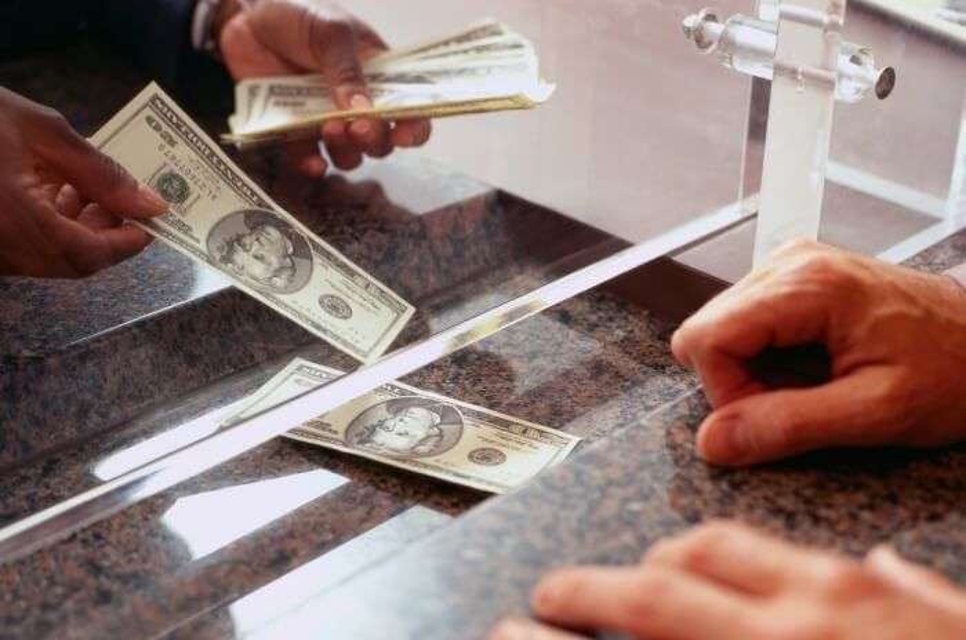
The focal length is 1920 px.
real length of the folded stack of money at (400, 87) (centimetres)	14.8
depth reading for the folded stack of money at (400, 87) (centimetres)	91.7
